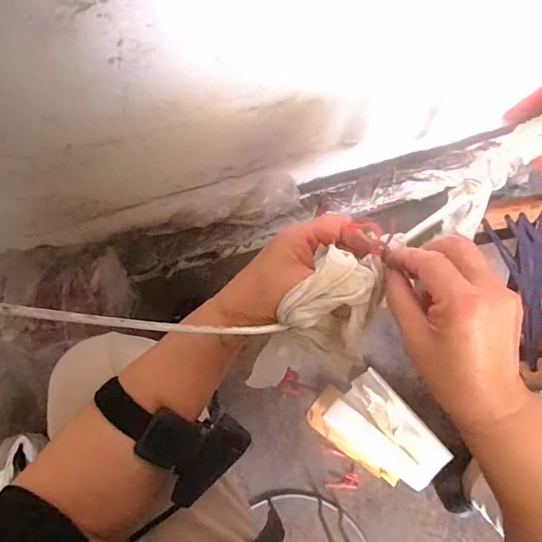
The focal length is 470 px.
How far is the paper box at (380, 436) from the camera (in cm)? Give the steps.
Opposite edges: (328, 386), (431, 481)
True size ≈ 23.6 cm
Apparent size = √((431 - 328)² + (481 - 386)²) = 140 px
Distance from the camera = focal length × true size / apparent size = 470 × 23.6 / 140 = 79.2 cm
